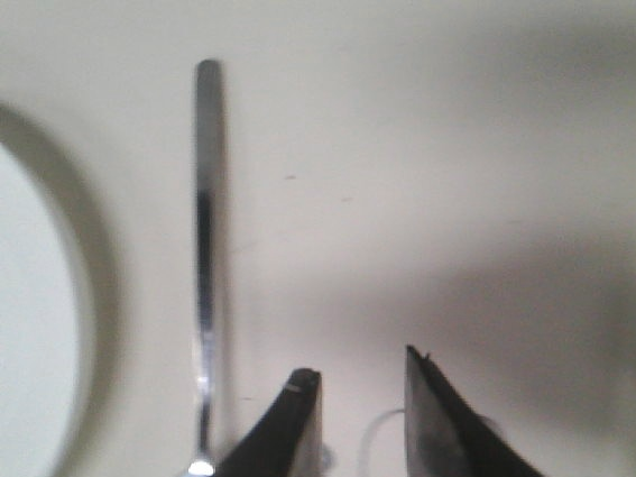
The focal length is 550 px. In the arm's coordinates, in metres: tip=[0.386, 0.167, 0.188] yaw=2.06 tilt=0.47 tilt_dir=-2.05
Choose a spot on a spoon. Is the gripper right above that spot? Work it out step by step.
Spoon: pixel (208, 94)
Going straight down, the gripper lands at: (425, 356)
Offset right in the image: about -0.072 m
Offset up in the image: about 0.092 m
Image right, in the arm's axes = (cos(yaw), sin(yaw)) = (cos(2.06), sin(2.06)) = (-0.470, 0.883)
Image up, in the arm's axes = (-sin(yaw), cos(yaw)) = (-0.883, -0.470)
Move = offset right * image right + offset up * image up = -0.072 * (-0.470, 0.883) + 0.092 * (-0.883, -0.470) = (-0.047, -0.107) m
Goal = tip + move = (0.386, 0.167) + (-0.047, -0.107) = (0.339, 0.060) m
Distance to move = sqrt((-0.047)^2 + (-0.107)^2) = 0.117 m
Lined up (within 0.02 m)? 0.117 >= 0.02, so no
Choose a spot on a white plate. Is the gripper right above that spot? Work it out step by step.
White plate: pixel (43, 291)
Going straight down, the gripper lands at: (425, 356)
Offset right in the image: about -0.137 m
Offset up in the image: about 0.024 m
Image right, in the arm's axes = (cos(yaw), sin(yaw)) = (cos(2.06), sin(2.06)) = (-0.470, 0.883)
Image up, in the arm's axes = (-sin(yaw), cos(yaw)) = (-0.883, -0.470)
Move = offset right * image right + offset up * image up = -0.137 * (-0.470, 0.883) + 0.024 * (-0.883, -0.470) = (0.043, -0.132) m
Goal = tip + move = (0.386, 0.167) + (0.043, -0.132) = (0.429, 0.035) m
Distance to move = sqrt(0.043^2 + (-0.132)^2) = 0.139 m
Lined up (within 0.02 m)? 0.139 >= 0.02, so no
